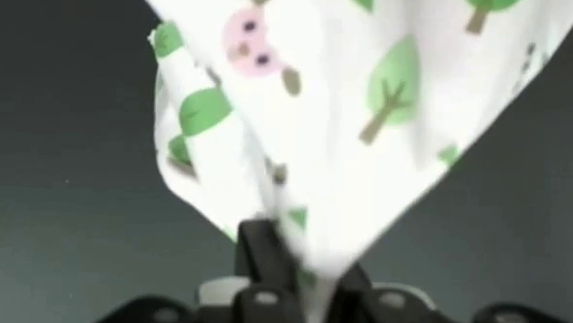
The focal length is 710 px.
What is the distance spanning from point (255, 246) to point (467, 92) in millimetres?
51

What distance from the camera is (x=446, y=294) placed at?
410mm

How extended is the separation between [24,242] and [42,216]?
2.5 centimetres

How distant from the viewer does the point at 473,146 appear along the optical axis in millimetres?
340

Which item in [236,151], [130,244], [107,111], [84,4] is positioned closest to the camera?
[236,151]

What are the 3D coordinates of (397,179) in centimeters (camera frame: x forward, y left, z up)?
(14.2, -2.0, -0.3)

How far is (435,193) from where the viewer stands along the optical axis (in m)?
0.359

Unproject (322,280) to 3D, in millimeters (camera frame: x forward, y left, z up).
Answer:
(144, -7, -24)

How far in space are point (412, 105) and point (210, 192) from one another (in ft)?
0.186

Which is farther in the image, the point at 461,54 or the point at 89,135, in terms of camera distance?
the point at 89,135

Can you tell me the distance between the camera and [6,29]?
0.290 meters

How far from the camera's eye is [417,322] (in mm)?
126

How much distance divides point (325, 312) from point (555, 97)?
21.4 cm

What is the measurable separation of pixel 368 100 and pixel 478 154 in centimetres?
21.7

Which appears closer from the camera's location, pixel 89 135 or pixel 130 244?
pixel 89 135

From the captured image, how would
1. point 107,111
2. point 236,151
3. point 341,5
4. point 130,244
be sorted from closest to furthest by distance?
point 341,5, point 236,151, point 107,111, point 130,244

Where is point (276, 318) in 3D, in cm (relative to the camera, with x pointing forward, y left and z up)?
(12.2, 0.2, -2.7)

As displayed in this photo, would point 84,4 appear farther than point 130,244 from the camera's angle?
No

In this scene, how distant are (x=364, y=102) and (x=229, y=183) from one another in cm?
4.6

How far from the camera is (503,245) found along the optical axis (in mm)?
384

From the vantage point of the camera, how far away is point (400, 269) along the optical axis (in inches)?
15.58

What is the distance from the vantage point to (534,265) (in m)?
0.394

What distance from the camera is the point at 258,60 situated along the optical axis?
13.8 cm
